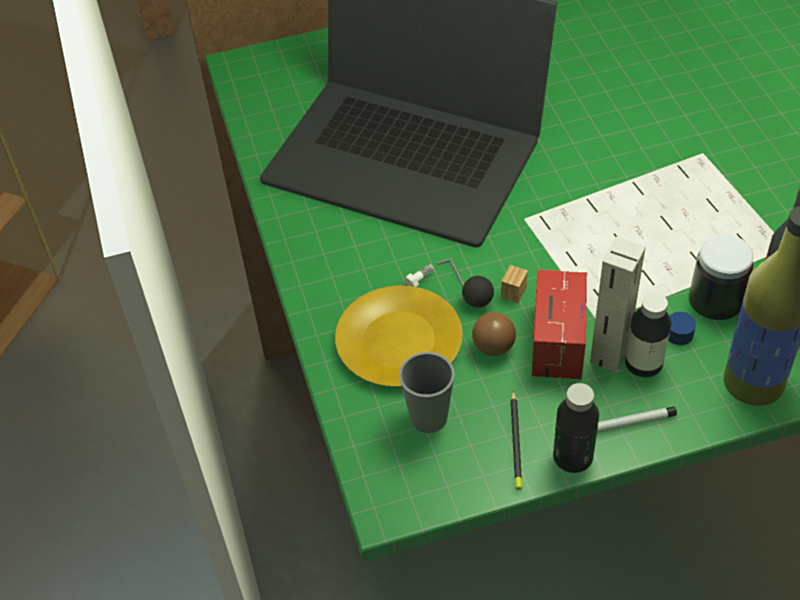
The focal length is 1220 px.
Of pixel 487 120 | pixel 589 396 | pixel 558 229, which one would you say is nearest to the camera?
pixel 589 396

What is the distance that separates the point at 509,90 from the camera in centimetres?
179.3

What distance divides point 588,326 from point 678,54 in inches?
22.88

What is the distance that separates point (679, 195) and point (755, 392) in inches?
14.49

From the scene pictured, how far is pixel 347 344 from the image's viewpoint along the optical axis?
1586 mm

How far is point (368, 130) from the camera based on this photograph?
184.4 centimetres

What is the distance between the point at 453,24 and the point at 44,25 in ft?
6.612

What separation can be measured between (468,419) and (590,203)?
16.18 inches

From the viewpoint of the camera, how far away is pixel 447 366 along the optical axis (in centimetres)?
146.4

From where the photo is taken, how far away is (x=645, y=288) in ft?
5.374

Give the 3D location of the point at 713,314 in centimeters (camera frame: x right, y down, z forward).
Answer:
(40.8, 1.9, 158.4)

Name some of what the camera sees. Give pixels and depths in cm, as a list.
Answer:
- plate (395, 331): 160.6 cm
- laptop (423, 112): 186.6 cm

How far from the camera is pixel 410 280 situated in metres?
1.644

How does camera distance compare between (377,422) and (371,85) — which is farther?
(371,85)

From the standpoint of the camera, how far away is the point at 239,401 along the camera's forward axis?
2.570 metres

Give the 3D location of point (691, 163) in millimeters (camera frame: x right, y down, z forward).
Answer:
(428, -200, 1785)

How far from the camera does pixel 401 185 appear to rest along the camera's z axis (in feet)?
5.799

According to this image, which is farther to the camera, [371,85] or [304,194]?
[371,85]
